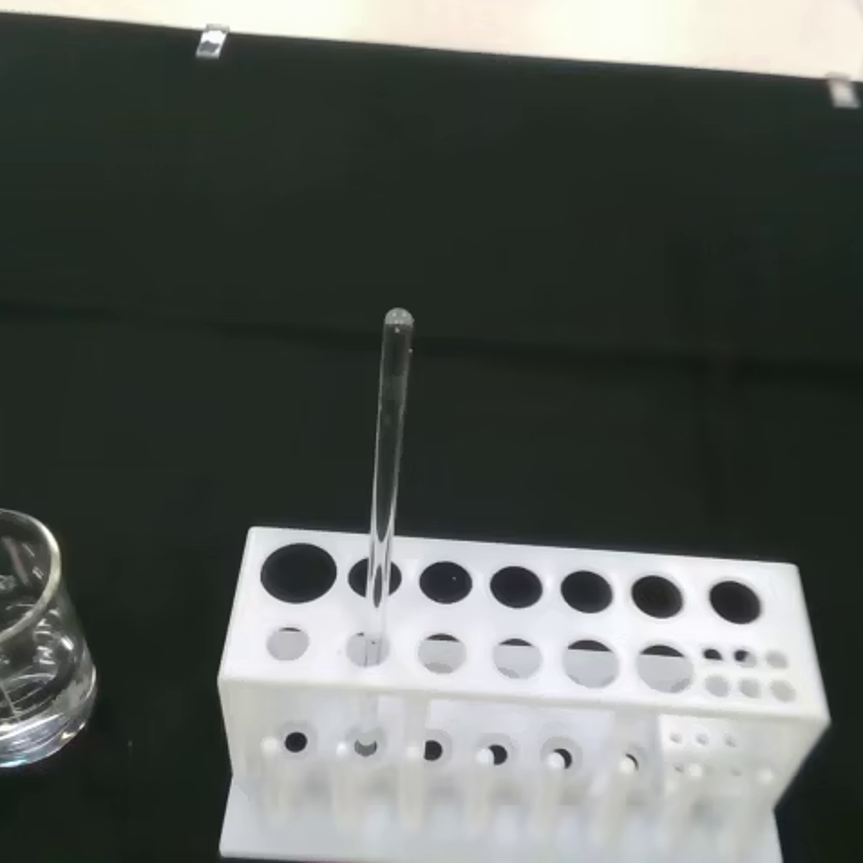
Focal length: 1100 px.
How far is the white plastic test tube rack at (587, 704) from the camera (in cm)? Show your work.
Physical span ~ 22.6 cm
Edges: (220, 691), (827, 723)
Span in pixels = sqrt((827 - 220)**2 + (723 - 691)**2) = 608 px
Distance = focal length * physical span / span in pixels = 1100 * 22.6 / 608 = 40.9 cm
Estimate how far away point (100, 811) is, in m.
0.459
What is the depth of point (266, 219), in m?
0.726
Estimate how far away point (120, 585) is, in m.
0.532
